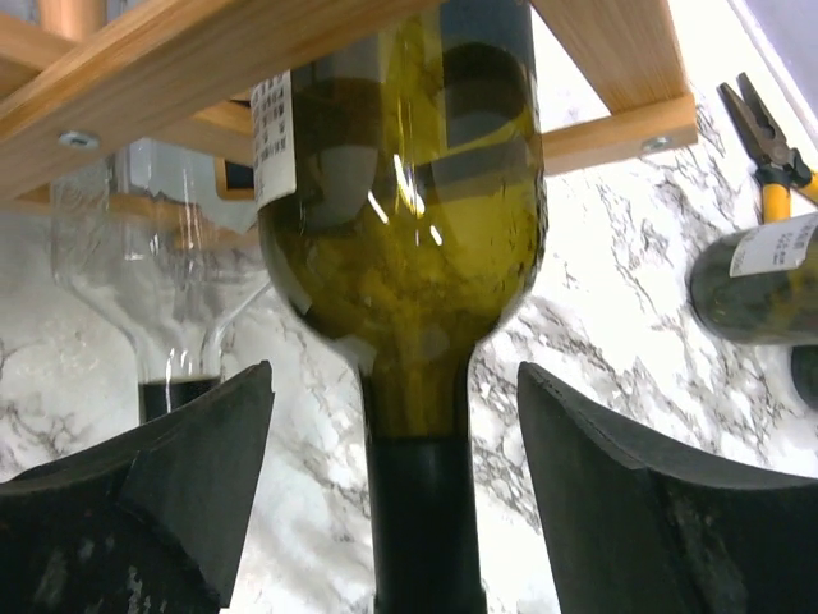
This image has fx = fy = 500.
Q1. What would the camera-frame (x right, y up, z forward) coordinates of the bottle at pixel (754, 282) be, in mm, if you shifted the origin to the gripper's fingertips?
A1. [196, 35, 126]

